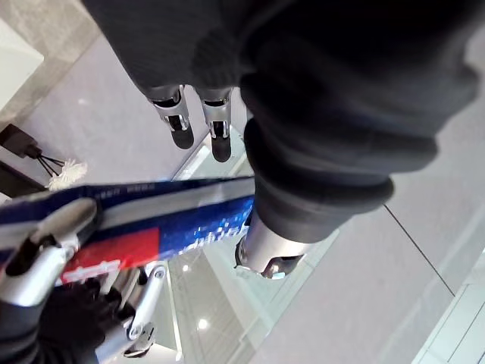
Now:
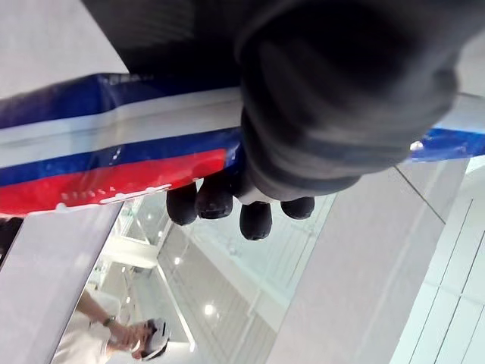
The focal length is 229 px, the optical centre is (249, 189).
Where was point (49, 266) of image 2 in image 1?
hidden
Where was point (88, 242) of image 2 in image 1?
hidden
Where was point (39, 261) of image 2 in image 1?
hidden
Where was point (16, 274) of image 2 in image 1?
hidden
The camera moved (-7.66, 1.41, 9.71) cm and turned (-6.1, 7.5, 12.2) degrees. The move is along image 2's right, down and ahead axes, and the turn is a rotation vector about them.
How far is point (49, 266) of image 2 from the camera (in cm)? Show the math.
Same point in image 1: hidden, so can't triangulate
Depth by eye ≈ 36.9 cm
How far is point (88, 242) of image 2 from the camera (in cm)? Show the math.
Same point in image 1: hidden, so can't triangulate
Depth by eye ≈ 39.3 cm
